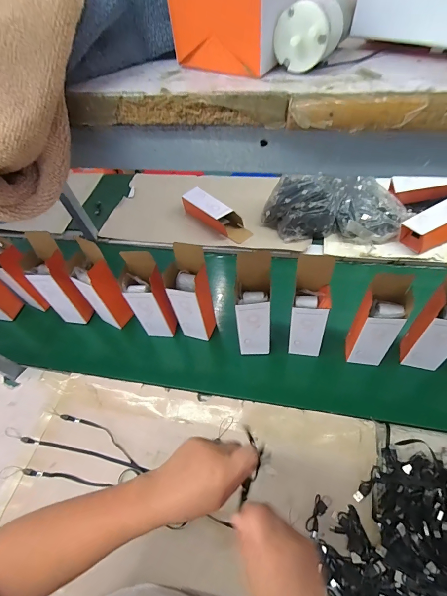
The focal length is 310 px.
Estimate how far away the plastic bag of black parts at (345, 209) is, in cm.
85.7
